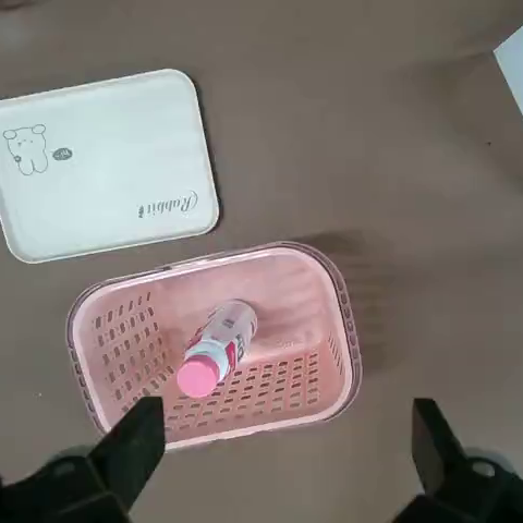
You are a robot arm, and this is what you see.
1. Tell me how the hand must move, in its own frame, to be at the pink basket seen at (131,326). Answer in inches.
left: 9.0 in, down: 2.8 in, forward: 14.5 in
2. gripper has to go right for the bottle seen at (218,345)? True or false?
false
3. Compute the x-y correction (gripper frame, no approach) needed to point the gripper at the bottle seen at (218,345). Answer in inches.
left: 3.8 in, down: 2.7 in
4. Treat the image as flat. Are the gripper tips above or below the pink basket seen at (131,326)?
below
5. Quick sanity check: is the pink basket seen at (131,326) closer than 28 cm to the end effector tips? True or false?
false
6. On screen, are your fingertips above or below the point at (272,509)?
above
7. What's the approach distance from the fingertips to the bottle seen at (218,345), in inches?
~11.0 in
